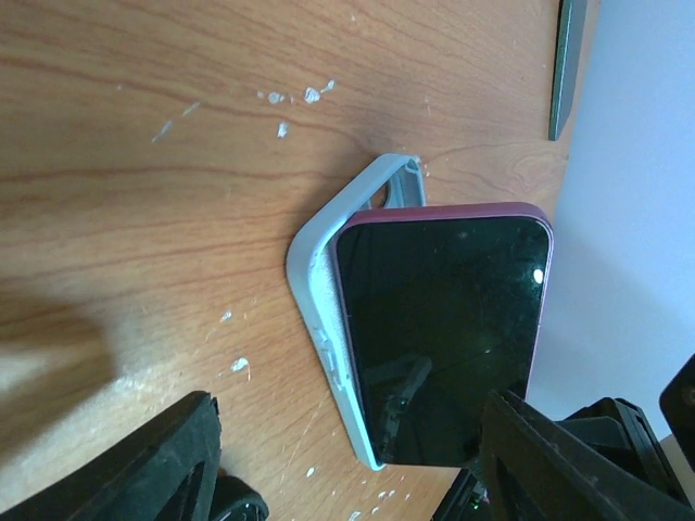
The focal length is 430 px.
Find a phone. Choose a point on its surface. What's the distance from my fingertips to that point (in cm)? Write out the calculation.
Where the fingertips would meet: at (350, 417), depth ~ 9.5 cm
Phone: at (442, 284), depth ~ 14.4 cm
Forward = object depth - fingertip depth = 14.4 - 9.5 = 4.9 cm
Right of the fingertips ~ 3.2 cm
Down from the fingertips ~ -2.7 cm
Distance = sqrt(forward**2 + right**2 + down**2) = sqrt(4.9**2 + 3.2**2 + (-2.7)**2) = 6.4 cm
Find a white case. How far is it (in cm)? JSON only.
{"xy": [310, 263], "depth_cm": 13.2}
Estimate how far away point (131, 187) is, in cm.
8.9
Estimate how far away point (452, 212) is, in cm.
13.2
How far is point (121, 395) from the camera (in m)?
0.098
